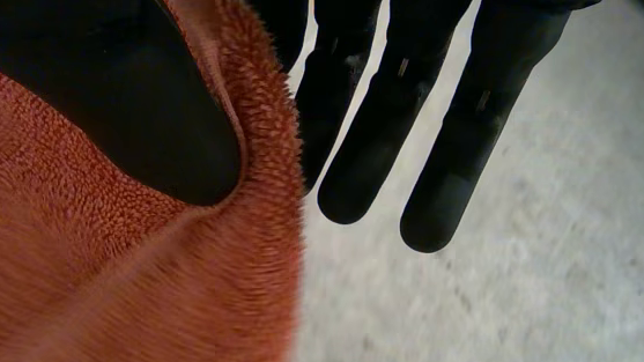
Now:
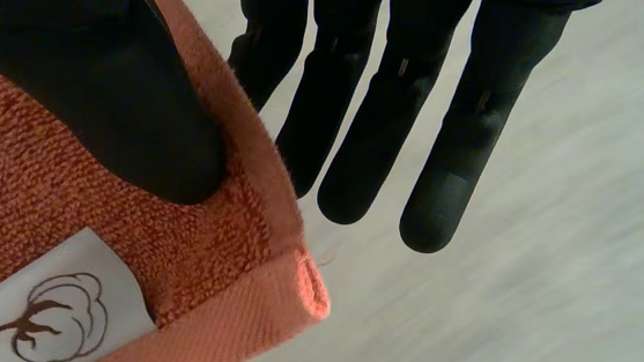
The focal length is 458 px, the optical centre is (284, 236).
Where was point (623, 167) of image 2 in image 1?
[534, 318]
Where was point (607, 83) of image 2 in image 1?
[497, 251]
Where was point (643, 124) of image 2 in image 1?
[535, 278]
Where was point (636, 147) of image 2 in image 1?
[537, 299]
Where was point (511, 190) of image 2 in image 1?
[452, 361]
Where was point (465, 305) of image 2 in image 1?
out of view
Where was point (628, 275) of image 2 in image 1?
out of view
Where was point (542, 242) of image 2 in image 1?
out of view
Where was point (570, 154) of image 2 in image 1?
[489, 317]
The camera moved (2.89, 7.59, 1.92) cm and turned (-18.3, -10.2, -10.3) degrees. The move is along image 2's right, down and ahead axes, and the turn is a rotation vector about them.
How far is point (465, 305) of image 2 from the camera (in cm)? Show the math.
Match in image 1: out of view, so can't triangulate
Depth ~ 52.8 cm
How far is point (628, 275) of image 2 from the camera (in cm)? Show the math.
Match in image 1: out of view, so can't triangulate
Depth ~ 55.7 cm
